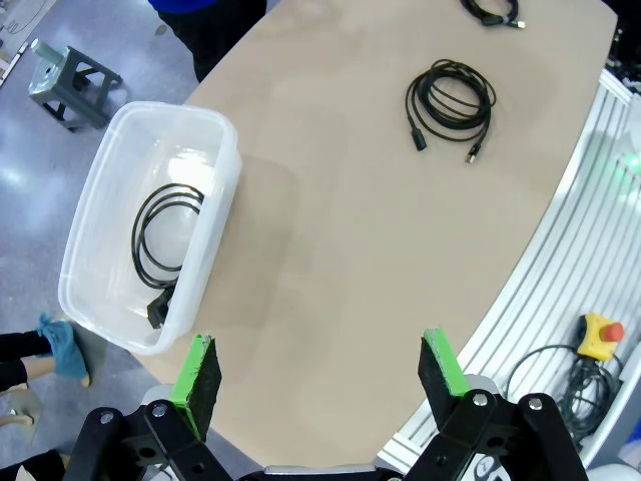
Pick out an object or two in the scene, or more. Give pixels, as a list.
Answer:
- clear bin (95, 214)

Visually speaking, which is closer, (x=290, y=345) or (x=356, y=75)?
(x=290, y=345)

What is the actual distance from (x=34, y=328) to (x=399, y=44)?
7.053 feet

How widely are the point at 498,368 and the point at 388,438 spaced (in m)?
0.27

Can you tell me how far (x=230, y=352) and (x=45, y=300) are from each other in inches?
67.30

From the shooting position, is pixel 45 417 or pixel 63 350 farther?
pixel 45 417

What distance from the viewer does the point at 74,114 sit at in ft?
5.42

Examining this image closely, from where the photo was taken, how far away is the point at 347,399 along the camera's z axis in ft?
1.60

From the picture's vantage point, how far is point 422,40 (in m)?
0.55

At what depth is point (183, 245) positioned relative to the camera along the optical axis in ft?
1.76

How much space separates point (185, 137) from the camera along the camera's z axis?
0.53 meters

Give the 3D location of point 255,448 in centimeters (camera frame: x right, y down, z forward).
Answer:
(-9.8, 30.8, 49.2)

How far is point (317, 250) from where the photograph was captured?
52.1 cm

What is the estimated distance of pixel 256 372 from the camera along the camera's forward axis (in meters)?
0.51

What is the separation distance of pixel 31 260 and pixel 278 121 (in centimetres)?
190.5

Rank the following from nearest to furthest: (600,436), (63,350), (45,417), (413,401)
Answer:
(413,401), (600,436), (63,350), (45,417)

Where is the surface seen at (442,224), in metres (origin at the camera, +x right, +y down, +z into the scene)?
(0.178, -0.032, 0.506)

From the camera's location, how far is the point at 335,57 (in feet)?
1.84
